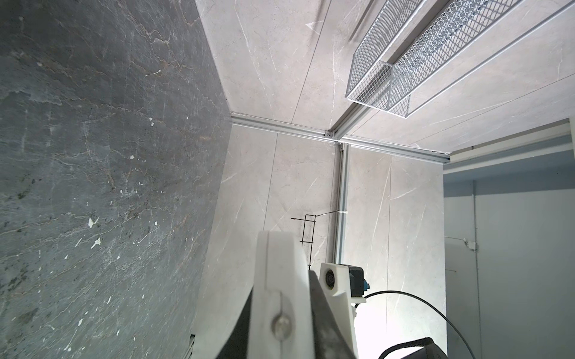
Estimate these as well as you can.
The estimated depth of the surface at (147, 85) from the camera is 24.6 cm.
From the look of it, the surface at (236, 77) is 56.6 cm from the camera.
In this image, the depth of the surface at (271, 243) is roughly 6.7 cm.
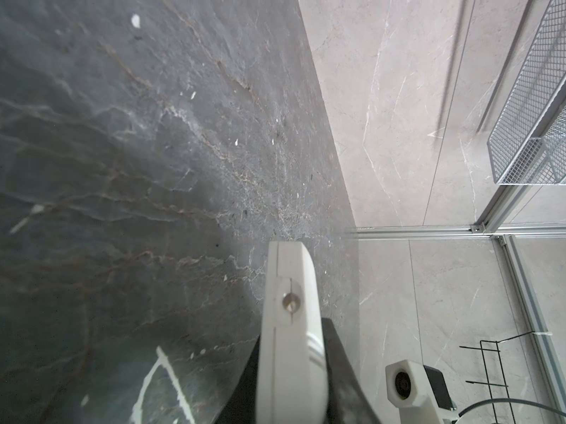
The estimated depth of the surface at (506, 84) from the camera is 36.9 cm.
From the look of it, the surface at (135, 287) is 9.3 cm from the camera.
In this image, the depth of the surface at (104, 265) is roughly 8.4 cm.
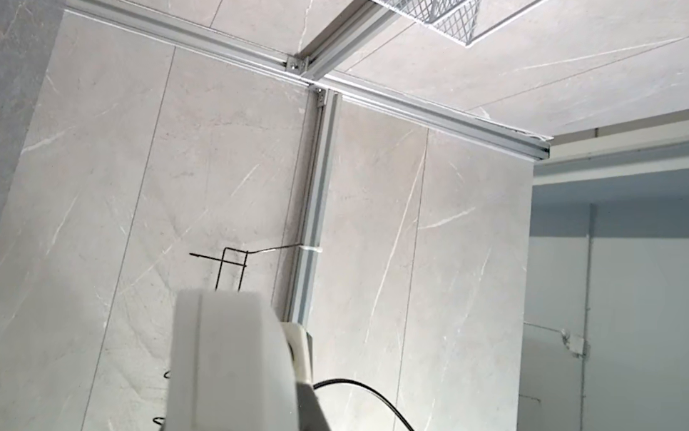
The estimated depth of the surface at (356, 361) from the camera is 89.1 cm.
From the look of it, the surface at (243, 71) is 81.4 cm from the camera.
In this image, the depth of the surface at (103, 20) is roughly 70.3 cm.
